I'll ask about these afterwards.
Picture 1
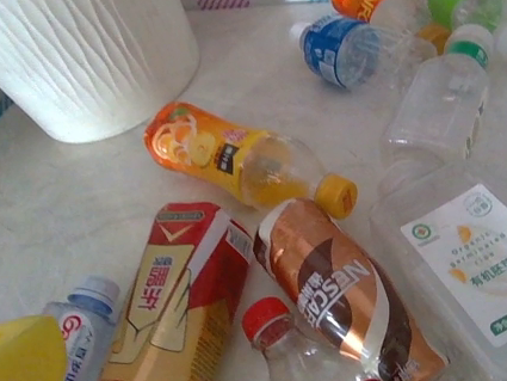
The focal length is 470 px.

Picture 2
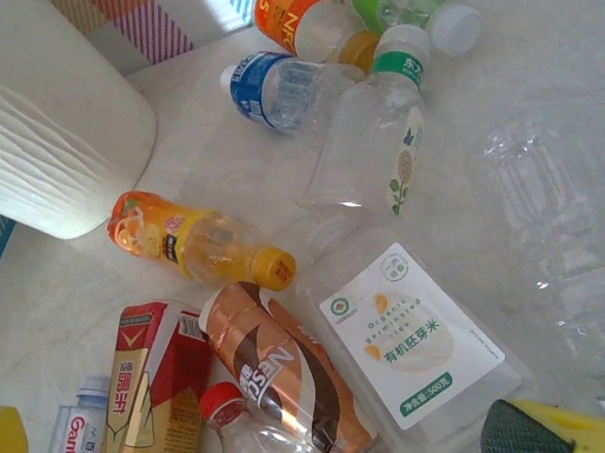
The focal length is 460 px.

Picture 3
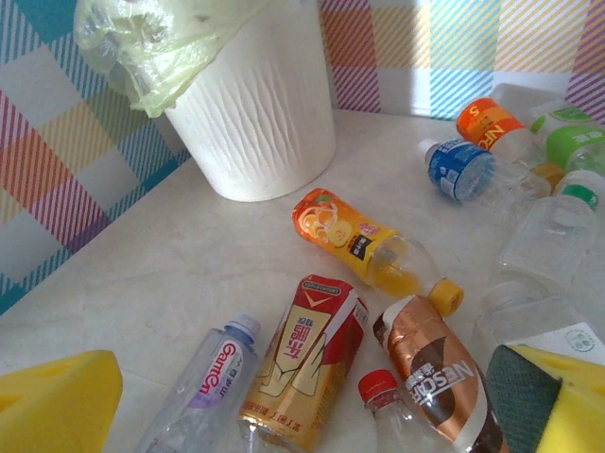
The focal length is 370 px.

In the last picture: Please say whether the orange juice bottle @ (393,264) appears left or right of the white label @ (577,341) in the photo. left
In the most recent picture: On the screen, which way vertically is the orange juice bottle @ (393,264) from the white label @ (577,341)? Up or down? up
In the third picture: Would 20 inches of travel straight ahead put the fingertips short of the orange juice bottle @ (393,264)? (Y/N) N
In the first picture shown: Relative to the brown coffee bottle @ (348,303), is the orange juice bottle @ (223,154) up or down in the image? up
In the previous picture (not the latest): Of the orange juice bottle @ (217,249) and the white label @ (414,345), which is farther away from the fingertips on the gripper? the orange juice bottle
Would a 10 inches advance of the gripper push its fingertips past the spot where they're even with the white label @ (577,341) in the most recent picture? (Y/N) Y
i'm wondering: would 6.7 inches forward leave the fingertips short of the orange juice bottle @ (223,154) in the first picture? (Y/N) Y
